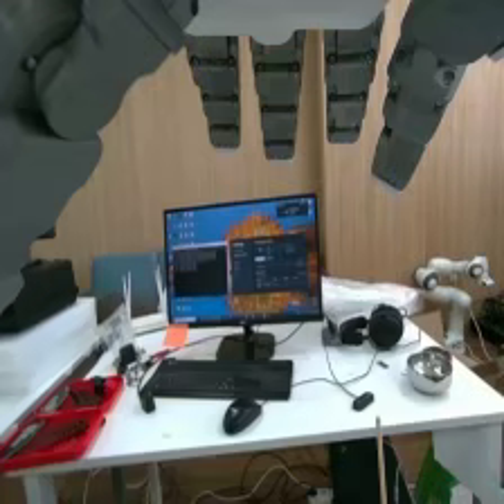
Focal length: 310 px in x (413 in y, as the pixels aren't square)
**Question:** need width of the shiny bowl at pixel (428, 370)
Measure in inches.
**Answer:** Approx. 4.3 in

